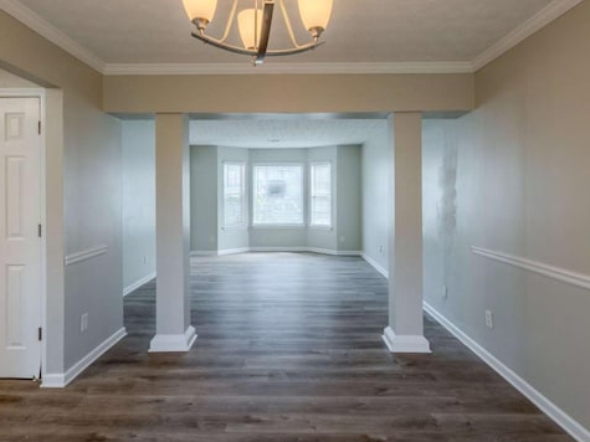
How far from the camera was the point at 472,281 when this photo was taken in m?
3.10

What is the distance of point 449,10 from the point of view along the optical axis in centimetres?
207

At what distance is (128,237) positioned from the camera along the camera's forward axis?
4.75 m

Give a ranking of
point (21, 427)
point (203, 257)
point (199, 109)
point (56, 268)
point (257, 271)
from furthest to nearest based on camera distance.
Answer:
point (203, 257)
point (257, 271)
point (199, 109)
point (56, 268)
point (21, 427)

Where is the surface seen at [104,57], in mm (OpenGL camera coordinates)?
(-1550, 1335, -2698)

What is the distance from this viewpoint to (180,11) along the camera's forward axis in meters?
2.01

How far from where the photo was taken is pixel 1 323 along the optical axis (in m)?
2.54

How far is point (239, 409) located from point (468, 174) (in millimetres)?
2626

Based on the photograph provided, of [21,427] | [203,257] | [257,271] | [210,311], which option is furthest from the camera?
[203,257]

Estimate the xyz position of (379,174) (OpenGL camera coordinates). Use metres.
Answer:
(1.49, 0.84, -6.12)

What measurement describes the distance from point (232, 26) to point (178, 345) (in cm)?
260

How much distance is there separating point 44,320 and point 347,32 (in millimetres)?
2994

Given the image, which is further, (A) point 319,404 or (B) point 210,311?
(B) point 210,311

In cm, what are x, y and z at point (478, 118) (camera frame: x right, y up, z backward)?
(154, 87, -289)

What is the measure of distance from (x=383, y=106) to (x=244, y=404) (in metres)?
2.53

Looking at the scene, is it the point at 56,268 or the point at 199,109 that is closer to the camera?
the point at 56,268

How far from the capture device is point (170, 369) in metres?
2.77

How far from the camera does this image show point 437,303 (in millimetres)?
3876

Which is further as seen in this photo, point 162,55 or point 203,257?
point 203,257

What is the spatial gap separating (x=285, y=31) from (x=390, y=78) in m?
1.11

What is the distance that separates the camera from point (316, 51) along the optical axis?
2.62m

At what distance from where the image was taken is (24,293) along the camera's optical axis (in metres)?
2.52

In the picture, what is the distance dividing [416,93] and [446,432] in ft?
8.14
